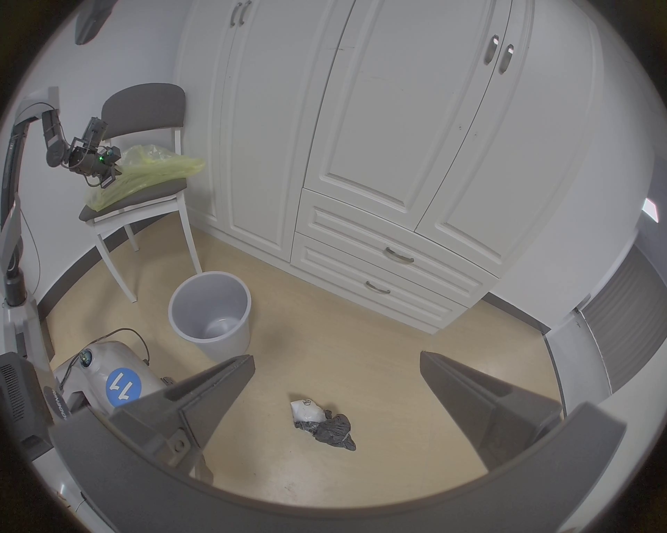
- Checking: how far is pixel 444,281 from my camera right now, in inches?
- 24.3 inches.
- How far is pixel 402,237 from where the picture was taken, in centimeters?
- 57.2 centimeters.
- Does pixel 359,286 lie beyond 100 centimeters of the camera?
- No.
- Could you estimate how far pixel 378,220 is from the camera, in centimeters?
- 56.5 centimeters.
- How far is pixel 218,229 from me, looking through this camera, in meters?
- 0.859 meters.
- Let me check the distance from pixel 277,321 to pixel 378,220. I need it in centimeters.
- 53.5 centimeters.
